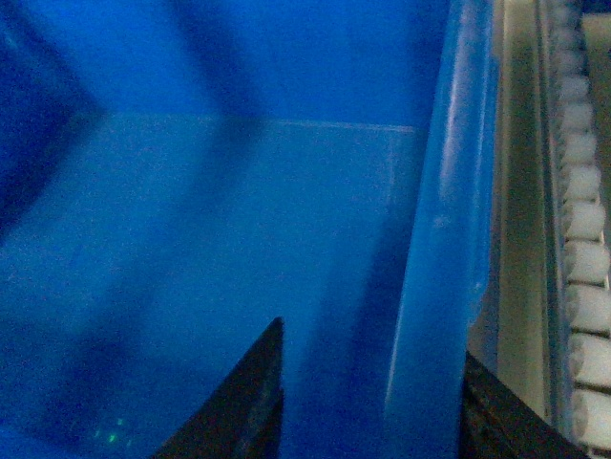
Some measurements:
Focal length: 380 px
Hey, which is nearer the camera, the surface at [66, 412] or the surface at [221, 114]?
The surface at [66, 412], it seems.
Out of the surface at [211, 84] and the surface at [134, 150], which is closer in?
The surface at [211, 84] is nearer the lens.
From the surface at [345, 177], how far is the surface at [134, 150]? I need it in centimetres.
Roughly 21.1 cm in a straight line.
